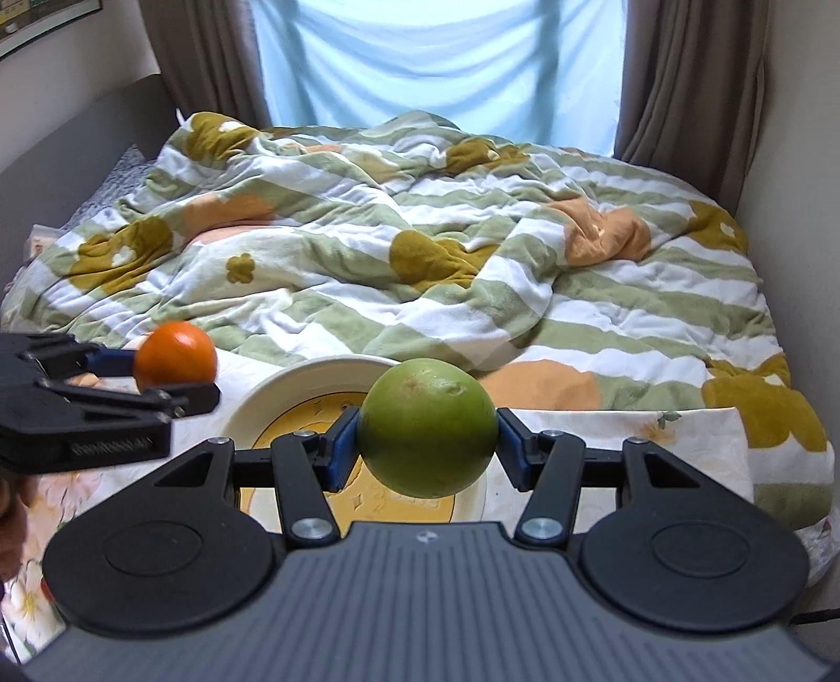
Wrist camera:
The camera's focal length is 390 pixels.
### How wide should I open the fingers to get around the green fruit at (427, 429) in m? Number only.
0.044

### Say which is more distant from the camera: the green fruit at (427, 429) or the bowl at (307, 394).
bowl

